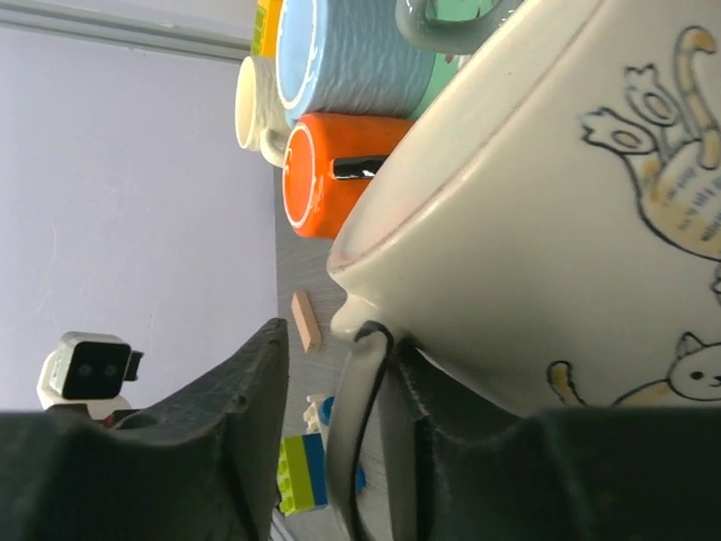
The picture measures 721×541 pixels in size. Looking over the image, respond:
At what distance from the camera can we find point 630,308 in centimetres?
10.4

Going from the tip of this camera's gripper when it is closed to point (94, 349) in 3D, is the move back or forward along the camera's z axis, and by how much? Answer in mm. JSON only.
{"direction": "forward", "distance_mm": 170}

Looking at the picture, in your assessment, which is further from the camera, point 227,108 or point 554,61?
point 227,108

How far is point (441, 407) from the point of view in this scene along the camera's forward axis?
8.3 centimetres

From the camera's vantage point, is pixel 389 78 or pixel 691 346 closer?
pixel 691 346

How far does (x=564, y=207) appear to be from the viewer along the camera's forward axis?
0.327ft

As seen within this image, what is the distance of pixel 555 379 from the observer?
0.378ft

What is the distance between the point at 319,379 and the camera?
1.777ft

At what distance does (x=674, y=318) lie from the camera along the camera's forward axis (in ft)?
0.34

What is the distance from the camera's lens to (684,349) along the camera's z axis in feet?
0.35

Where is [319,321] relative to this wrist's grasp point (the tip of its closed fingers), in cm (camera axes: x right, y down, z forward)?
(-3.7, 3.7, 39.2)

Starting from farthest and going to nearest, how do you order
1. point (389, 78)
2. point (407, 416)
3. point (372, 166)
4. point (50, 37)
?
point (50, 37) > point (389, 78) > point (372, 166) > point (407, 416)

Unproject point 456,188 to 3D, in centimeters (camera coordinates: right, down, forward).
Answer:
(2.0, -1.7, 10.3)

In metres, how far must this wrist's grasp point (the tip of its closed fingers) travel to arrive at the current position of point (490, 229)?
0.07

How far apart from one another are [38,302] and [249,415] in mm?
699

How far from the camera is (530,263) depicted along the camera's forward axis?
105 mm

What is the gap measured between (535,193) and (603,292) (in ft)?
0.08

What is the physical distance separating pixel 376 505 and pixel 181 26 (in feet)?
2.33

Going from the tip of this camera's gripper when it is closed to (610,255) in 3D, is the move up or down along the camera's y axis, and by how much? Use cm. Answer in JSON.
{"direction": "up", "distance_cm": 2.3}

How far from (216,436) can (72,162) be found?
2.436 feet

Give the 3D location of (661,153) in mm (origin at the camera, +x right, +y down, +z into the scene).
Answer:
(59, -23, 97)

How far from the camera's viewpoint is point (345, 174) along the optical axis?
286mm

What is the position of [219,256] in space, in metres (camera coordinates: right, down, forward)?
(-0.219, -0.022, 0.748)

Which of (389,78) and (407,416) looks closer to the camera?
(407,416)

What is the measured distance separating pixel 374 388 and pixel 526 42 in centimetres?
8.4

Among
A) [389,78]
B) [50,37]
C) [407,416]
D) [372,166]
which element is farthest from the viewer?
[50,37]

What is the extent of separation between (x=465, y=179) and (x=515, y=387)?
0.05 metres
